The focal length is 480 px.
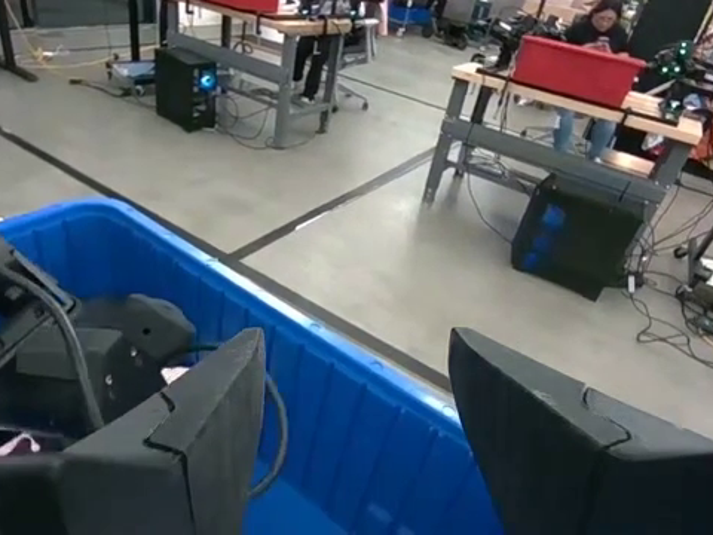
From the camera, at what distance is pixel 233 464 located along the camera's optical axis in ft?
0.25

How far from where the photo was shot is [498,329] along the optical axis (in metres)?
2.26

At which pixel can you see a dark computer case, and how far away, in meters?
(184, 80), 3.456 meters

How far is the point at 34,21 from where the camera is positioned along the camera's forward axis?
4762 millimetres

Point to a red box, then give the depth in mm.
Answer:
[577, 67], 2429 mm

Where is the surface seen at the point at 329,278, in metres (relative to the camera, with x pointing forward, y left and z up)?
(2.359, 0.138, -0.053)

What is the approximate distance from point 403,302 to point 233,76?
2561 mm

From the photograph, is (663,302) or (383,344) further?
(663,302)

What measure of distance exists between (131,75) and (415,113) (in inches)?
104.85

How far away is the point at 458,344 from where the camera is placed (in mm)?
105

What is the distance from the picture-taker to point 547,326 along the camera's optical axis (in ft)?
7.70

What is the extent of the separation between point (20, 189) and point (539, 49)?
2.88 m

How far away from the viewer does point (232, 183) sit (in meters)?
3.02

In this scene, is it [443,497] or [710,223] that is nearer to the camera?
[443,497]

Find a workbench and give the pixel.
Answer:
(563, 125)

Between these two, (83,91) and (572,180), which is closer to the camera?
(572,180)

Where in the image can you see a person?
[600,23]

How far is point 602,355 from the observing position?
2.24m

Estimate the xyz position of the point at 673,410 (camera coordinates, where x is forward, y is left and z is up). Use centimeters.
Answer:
(202.5, -126.8, -57.5)

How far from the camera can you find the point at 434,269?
258.0 centimetres

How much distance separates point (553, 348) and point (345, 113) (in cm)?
307.1
